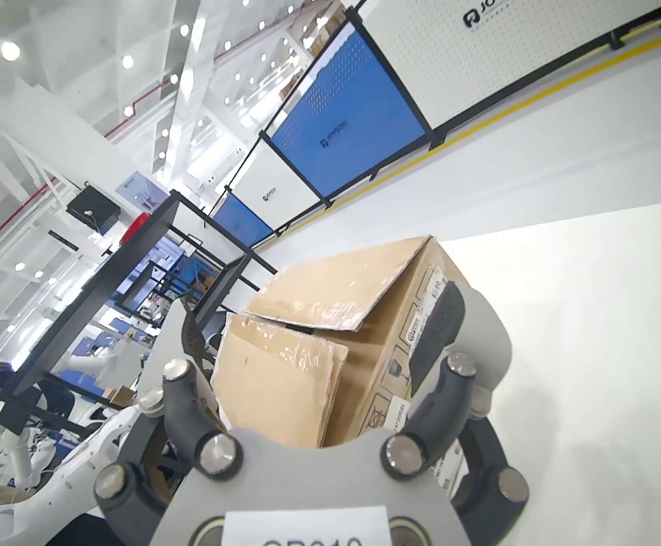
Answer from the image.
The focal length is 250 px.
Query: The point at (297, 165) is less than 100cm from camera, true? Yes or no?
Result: no
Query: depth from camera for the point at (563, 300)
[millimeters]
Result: ~249mm
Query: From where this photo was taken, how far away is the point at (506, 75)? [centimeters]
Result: ~156.3cm
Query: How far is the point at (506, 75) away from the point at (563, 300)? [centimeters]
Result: ~219.4cm
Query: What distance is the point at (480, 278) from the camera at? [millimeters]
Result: ~340mm
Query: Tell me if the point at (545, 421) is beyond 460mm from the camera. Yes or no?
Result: no
